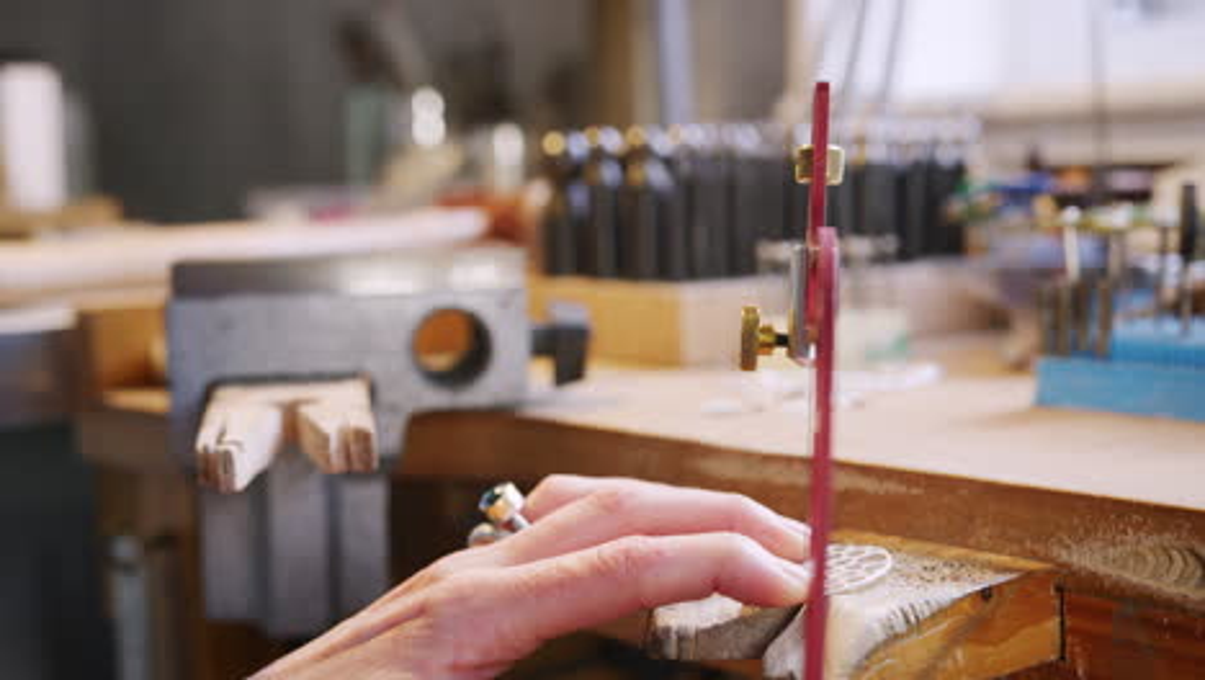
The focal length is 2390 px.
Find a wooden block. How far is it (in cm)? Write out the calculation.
Location: (663, 315)
Edge pixels: (531, 307), (784, 307)
Size in pixels = 784 - 531 = 253 px
True size ≈ 13.1 cm
Distance = focal length · true size / size in pixels = 2390 · 13.1 / 253 = 123.8 cm
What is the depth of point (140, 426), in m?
1.152
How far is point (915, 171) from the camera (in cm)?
137.9
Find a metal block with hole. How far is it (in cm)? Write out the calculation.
Location: (312, 341)
Edge pixels: (209, 614), (420, 253)
Size in pixels = √((420 - 209)² + (614 - 253)²) = 418 px
True size ≈ 18.3 cm
Distance = focal length · true size / size in pixels = 2390 · 18.3 / 418 = 104.6 cm
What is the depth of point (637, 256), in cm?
128.4
